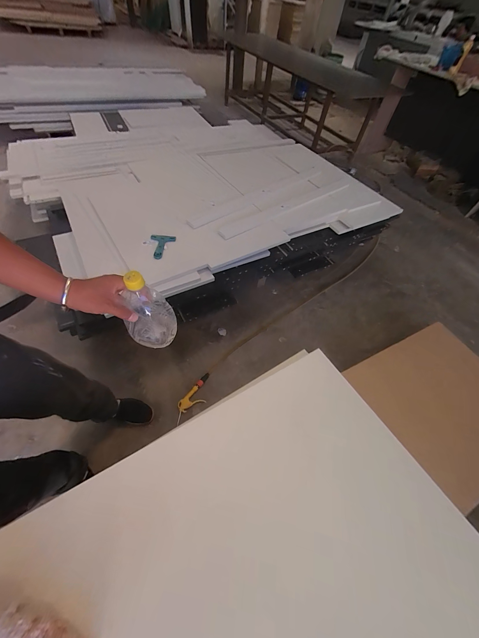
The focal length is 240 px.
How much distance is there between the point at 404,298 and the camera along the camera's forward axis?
1560 millimetres

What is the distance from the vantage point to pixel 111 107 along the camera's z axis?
2.010m

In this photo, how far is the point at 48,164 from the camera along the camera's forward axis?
58.19 inches

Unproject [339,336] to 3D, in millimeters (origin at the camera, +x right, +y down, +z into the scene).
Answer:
(560, 99, 1364)

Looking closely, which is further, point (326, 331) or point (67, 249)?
point (326, 331)

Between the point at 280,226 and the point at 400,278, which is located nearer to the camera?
the point at 280,226

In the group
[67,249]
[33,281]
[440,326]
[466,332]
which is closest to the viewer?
[33,281]

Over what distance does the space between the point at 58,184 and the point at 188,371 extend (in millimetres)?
1129

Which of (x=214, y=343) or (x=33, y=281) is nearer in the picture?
(x=33, y=281)

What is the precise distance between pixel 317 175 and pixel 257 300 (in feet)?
2.624

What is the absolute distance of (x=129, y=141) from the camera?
1599 mm

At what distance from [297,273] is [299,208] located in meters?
0.375

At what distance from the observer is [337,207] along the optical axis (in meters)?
1.285

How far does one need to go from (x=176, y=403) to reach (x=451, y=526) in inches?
37.13

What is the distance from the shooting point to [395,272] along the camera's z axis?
171.5 cm

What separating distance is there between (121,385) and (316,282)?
1.255 meters

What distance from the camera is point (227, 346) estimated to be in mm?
1294

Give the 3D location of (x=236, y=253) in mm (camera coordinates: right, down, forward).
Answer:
(-11, -283, 1052)

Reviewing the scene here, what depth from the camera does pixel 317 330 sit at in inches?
54.56

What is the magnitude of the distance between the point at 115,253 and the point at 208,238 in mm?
406

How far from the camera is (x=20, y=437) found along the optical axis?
3.176 ft

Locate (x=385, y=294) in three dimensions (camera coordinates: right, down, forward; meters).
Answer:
(0.948, -0.160, 1.582)

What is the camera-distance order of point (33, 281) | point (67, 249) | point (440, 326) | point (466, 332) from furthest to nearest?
point (466, 332) → point (440, 326) → point (67, 249) → point (33, 281)
